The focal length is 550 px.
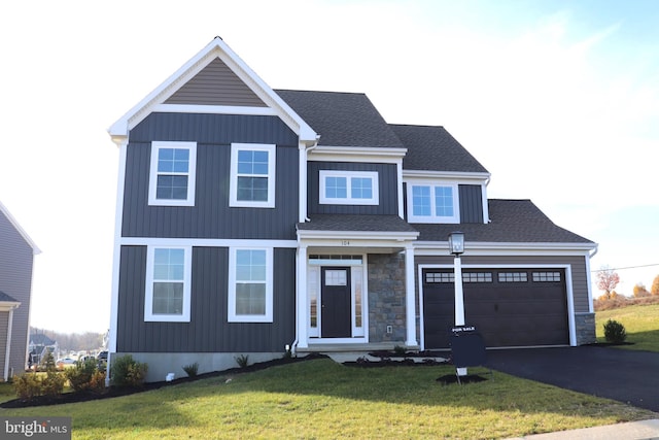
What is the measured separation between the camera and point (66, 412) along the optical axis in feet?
32.3

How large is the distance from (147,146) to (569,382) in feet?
37.1

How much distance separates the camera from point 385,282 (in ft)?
50.6

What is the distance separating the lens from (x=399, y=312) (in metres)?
15.3

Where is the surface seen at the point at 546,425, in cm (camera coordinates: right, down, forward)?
(289, 274, 733)

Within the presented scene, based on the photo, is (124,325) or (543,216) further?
(543,216)

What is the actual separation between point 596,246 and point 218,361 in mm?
11979

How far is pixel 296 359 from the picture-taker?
506 inches

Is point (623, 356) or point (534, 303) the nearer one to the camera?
point (623, 356)

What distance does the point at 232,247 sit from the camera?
46.6 ft

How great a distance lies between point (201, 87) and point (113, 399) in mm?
8089

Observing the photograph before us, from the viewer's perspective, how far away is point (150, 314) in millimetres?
13766

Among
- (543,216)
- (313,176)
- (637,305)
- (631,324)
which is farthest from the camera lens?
(637,305)

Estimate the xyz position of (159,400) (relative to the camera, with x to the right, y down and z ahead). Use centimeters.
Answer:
(-320, 338, 1031)

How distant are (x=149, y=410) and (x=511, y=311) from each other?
38.0 feet

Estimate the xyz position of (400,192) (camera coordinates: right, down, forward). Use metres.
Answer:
(2.07, -0.82, 16.09)

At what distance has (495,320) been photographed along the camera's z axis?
55.2ft

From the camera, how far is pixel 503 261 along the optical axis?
1698 cm

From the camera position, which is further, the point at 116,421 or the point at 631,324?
the point at 631,324

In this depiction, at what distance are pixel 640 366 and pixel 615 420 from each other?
551 cm

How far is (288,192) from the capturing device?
48.2ft

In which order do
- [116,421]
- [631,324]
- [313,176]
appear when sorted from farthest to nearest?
[631,324], [313,176], [116,421]

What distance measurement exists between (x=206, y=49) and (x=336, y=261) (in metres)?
6.64
